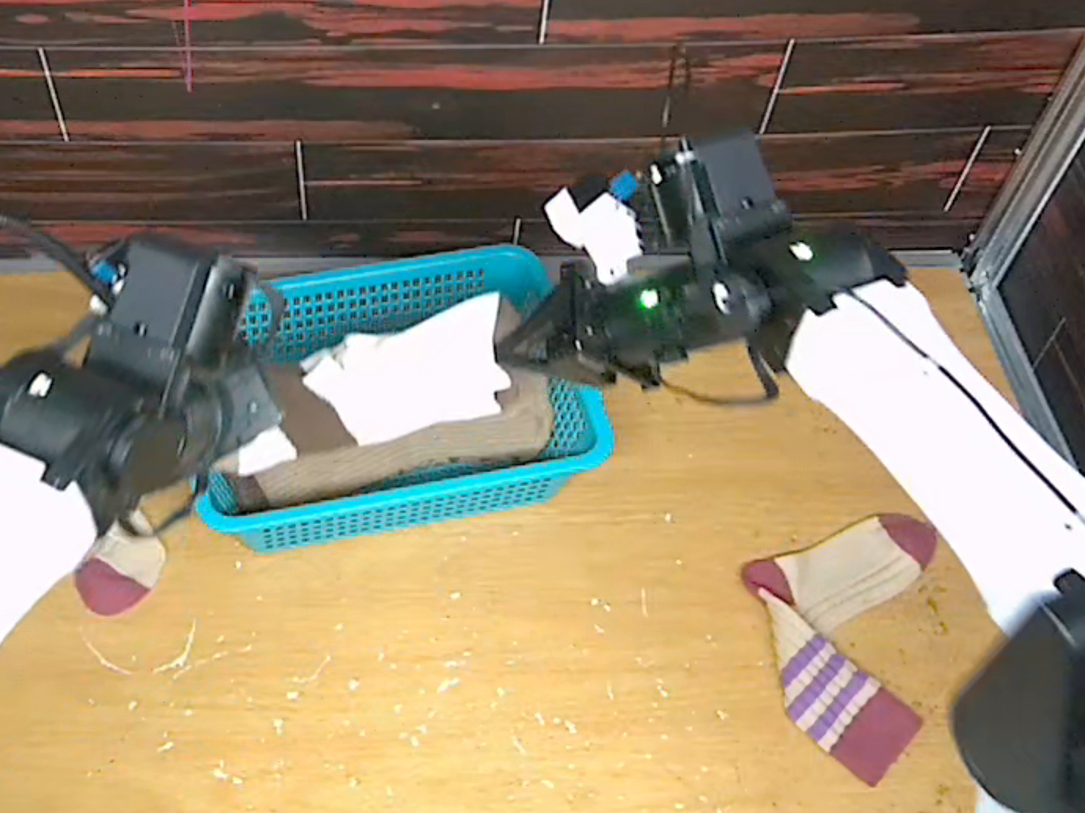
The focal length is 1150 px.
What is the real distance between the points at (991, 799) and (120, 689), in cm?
63.8
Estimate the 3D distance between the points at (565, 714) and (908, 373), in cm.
46.0
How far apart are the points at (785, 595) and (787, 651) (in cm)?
5.6
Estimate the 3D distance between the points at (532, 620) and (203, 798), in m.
0.30
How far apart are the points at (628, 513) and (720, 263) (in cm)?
41.9
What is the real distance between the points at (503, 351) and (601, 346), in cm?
9.6
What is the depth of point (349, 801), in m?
0.88
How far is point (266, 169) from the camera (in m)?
1.15
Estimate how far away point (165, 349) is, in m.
0.57
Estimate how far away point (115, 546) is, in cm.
100.8
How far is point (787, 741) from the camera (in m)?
0.90
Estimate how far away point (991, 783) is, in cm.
54.2
